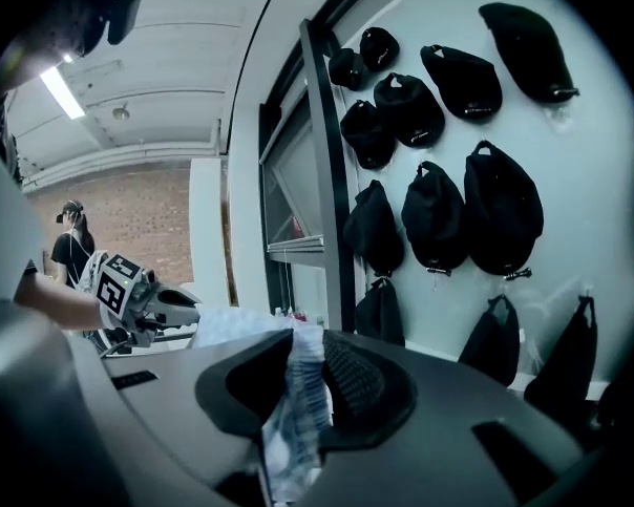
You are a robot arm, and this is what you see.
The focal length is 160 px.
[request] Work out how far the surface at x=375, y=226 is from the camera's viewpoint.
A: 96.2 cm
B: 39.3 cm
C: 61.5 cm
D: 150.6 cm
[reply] B
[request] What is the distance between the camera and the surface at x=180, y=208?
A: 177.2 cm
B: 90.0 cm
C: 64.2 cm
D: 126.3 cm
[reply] A
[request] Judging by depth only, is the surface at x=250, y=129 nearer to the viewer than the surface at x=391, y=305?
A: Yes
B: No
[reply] B
